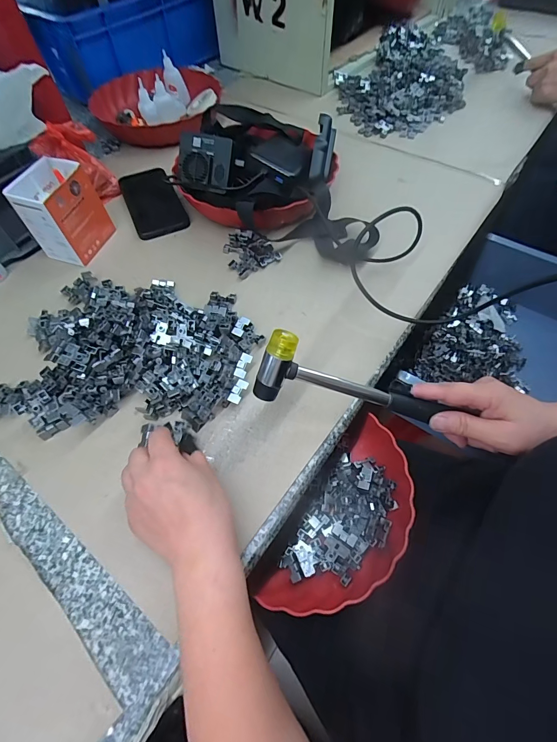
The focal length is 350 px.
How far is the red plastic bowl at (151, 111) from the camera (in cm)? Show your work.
Opposite edges: (107, 130), (218, 80)
Real span ≈ 23.8 cm
Span in pixels = √((218 − 107)² + (130 − 80)²) = 122 px
Distance from the camera = focal length × real span ÷ span in pixels = 350 × 23.8 ÷ 122 = 68.3 cm
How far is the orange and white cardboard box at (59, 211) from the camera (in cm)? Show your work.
Opposite edges: (31, 165), (95, 256)
Real span ≈ 15.3 cm
Span in pixels = √((95 − 31)² + (256 − 165)²) = 111 px
Distance from the camera = focal length × real span ÷ span in pixels = 350 × 15.3 ÷ 111 = 48.2 cm
